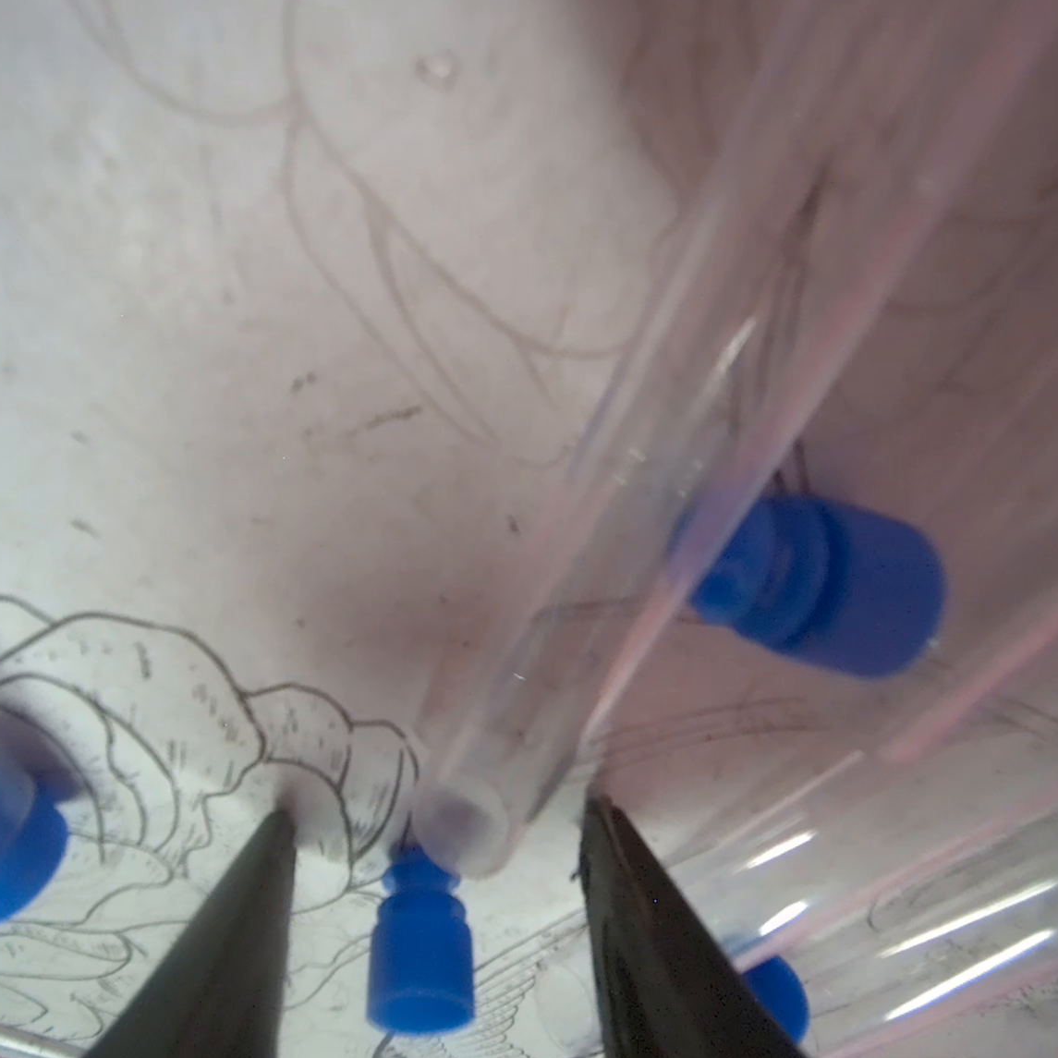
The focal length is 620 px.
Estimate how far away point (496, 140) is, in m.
0.047
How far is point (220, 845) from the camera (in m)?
0.099
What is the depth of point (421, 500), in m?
0.064
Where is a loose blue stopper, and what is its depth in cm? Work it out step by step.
Pixel: (417, 954)
Edge pixels: (371, 940), (472, 940)
Span in the image = 472 - 371 = 101 px
Actual span ≈ 1.5 cm
Depth = focal length × actual span / span in the image = 620 × 1.5 / 101 = 9.2 cm
